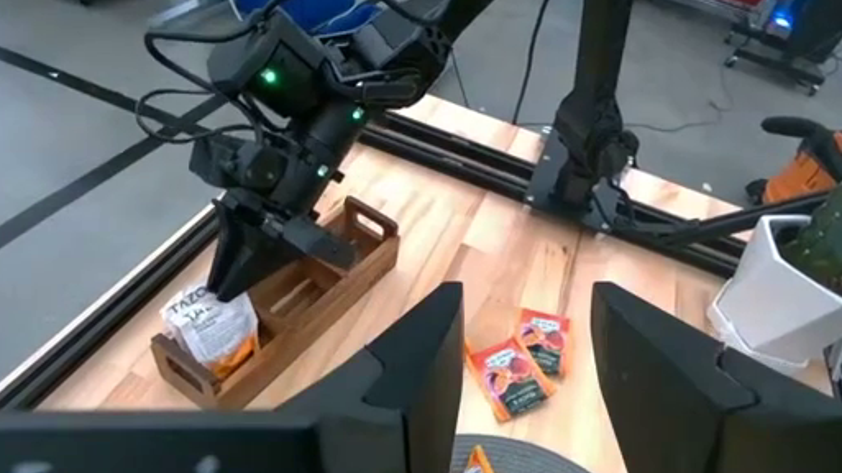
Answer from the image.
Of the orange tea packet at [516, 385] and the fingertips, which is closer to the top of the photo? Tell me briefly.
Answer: The fingertips are nearer the top of the photo than the orange tea packet at [516, 385].
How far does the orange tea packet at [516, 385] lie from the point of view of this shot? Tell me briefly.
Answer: Estimated at 53.0 cm.
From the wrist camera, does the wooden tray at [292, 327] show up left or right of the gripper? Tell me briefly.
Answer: My answer: left.
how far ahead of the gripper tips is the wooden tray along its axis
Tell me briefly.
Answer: Roughly 31.7 cm.
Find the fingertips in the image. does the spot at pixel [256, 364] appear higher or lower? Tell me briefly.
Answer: In the image, the spot at pixel [256, 364] appears lower than the fingertips.
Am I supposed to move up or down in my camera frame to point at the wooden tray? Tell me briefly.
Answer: Down in the wrist-cam view.
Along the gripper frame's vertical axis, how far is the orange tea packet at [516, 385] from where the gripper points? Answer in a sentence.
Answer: It's 28.3 cm down in the gripper's frame.
